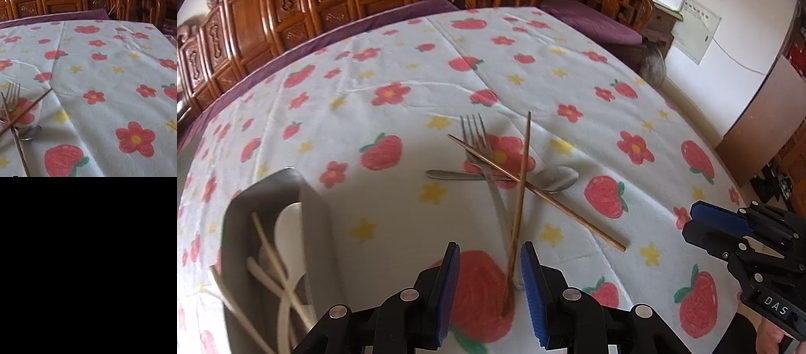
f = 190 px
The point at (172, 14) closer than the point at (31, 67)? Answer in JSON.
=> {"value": false}
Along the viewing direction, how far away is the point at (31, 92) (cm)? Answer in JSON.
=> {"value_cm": 31.4}
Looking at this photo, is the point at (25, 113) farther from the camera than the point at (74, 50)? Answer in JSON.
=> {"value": false}
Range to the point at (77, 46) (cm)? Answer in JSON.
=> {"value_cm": 46.2}
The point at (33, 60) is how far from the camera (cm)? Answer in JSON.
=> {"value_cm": 41.4}
